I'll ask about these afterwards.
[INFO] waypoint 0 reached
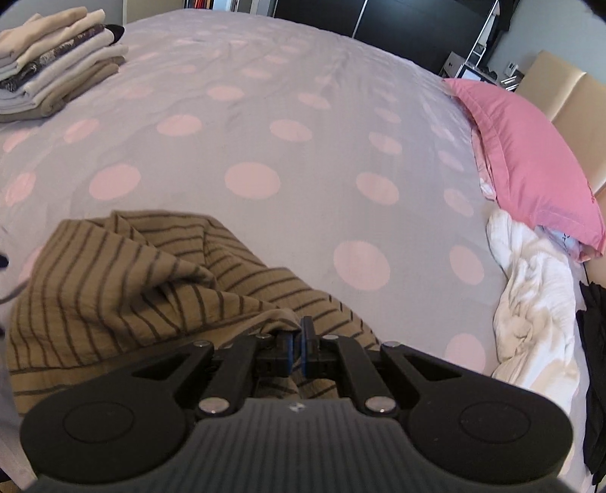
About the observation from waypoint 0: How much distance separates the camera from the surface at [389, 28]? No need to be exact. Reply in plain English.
It's 1524 mm away.
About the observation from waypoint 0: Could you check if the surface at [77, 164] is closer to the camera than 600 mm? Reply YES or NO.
YES.
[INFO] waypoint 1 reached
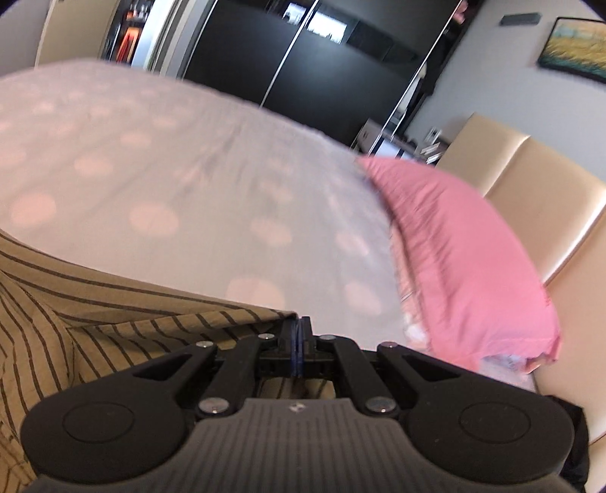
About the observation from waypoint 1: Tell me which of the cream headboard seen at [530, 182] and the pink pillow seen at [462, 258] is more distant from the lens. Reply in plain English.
The cream headboard is the more distant one.
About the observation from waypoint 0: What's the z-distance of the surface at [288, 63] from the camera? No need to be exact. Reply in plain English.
The surface at [288, 63] sits about 630 mm away.
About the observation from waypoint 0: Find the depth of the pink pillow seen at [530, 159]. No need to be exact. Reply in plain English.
Approximately 485 mm.
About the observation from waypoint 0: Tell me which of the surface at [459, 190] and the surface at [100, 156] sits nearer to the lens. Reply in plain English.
The surface at [100, 156], by the look of it.
